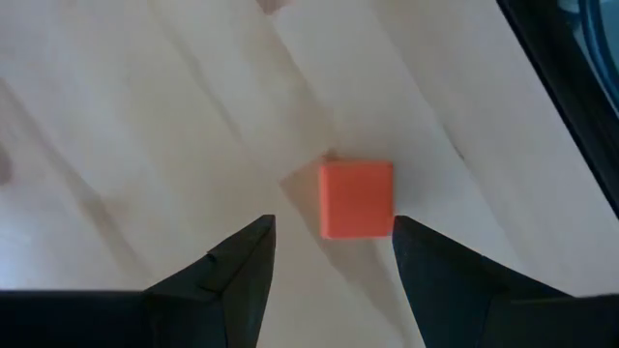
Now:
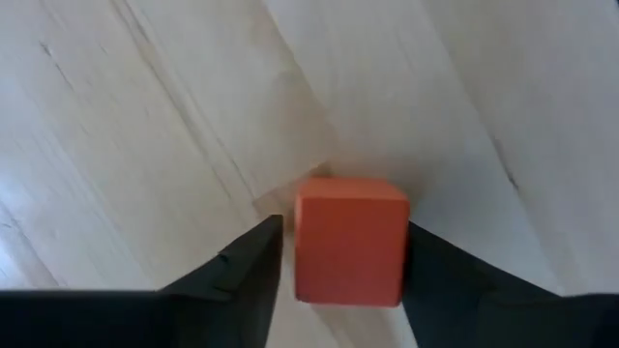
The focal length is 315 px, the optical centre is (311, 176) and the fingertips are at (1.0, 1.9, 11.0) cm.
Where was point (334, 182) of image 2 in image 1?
[341, 163]
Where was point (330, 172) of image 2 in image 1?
[336, 155]
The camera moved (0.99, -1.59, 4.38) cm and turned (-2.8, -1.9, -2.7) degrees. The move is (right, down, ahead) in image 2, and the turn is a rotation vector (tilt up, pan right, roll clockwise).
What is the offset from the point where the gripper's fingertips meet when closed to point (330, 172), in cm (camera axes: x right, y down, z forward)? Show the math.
In image 1: (336, 155)
Lens distortion: small
With the camera's turn undone = (336, 155) rotated by (2.8, 1.9, 2.7) degrees = (348, 141)
Shift in y = 141 - 172 = -31 px
Pixels from centre = 141 - 176 = -35 px
Depth = (focal length * move down - pixels from centre * move ahead) / shift = (315 * (-1.59) - (-35) * 4.38) / (-31) = (-500.85 - (-153.3)) / (-31) = -347.55 / (-31) = 11.2 cm
Right of the camera = (x - centre x) * depth / focal length = (330 - 311) * 11.2 / 315 = 0.7 cm
Down from the camera = (y - centre y) * depth / focal length = (172 - 176) * 11.2 / 315 = -0.1 cm
From the fingertips = (right, down, depth) - fingertips = (0.7, -0.1, 11.2) - (1.0, 1.9, 11.0) = (-0.3, -2.0, 0.2) cm
Between the fingers? no
